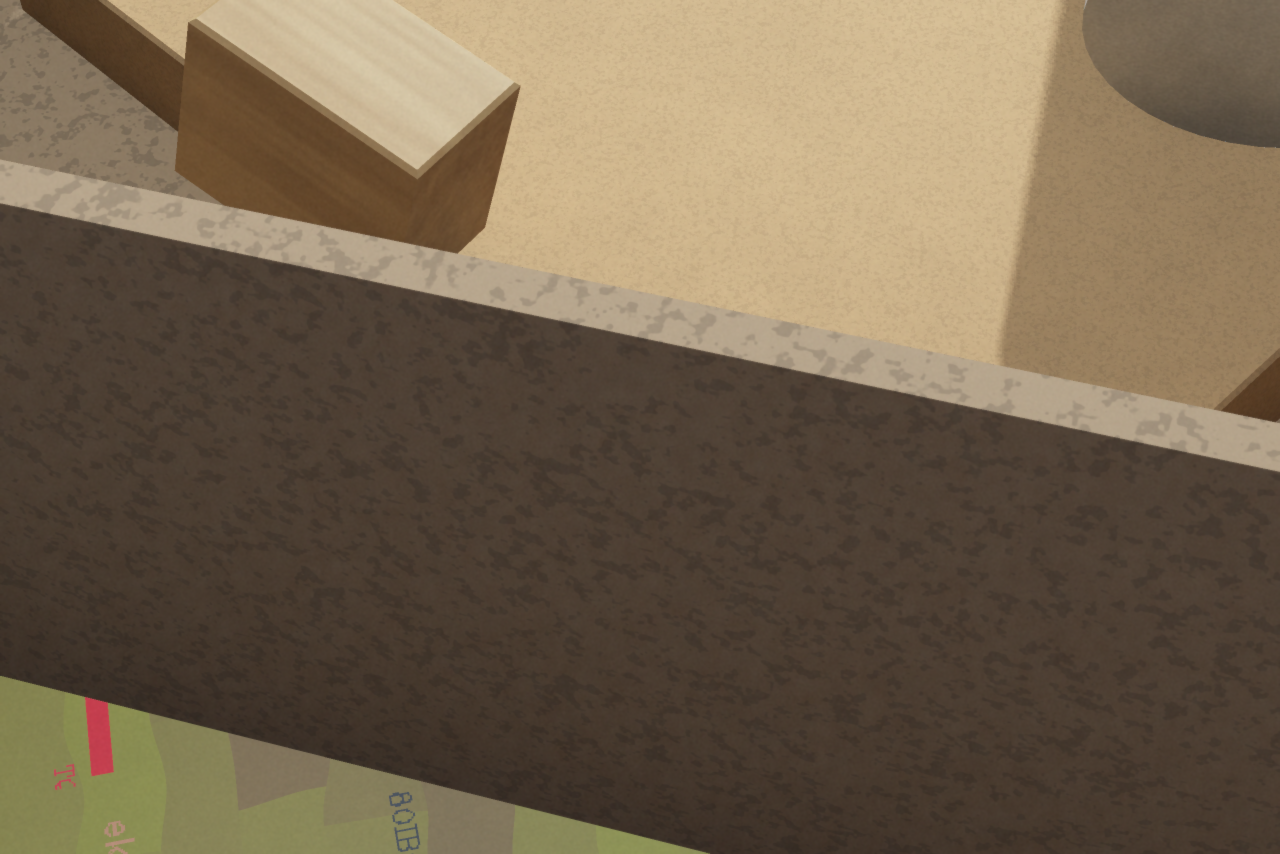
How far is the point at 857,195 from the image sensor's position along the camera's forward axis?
430mm

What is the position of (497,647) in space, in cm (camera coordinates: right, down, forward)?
(-2.0, 3.1, 35.3)

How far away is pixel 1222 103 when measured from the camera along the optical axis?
1.400 ft

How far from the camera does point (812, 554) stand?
12.31 inches

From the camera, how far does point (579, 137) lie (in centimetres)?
44.1

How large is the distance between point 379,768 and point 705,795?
56 millimetres

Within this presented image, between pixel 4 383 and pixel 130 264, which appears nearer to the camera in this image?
pixel 130 264

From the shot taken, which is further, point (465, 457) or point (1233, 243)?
point (1233, 243)

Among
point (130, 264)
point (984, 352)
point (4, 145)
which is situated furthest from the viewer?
point (4, 145)

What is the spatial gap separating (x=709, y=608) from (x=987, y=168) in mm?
136

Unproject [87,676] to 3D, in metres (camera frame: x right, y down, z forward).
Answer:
(-0.089, 0.040, 0.396)

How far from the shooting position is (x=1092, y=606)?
0.998ft

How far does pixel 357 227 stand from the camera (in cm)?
39.0

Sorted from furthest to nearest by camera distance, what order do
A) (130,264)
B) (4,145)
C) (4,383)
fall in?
(4,145) → (4,383) → (130,264)

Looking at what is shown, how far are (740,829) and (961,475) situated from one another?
3.96 inches

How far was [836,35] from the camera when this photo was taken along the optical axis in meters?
0.456

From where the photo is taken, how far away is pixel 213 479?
34.0 centimetres

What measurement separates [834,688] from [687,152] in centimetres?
13.4

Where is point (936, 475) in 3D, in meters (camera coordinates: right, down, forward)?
(0.035, 0.006, 0.293)

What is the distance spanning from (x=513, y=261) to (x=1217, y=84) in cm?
12.4

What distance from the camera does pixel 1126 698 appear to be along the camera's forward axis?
12.49 inches

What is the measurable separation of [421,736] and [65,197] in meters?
0.112
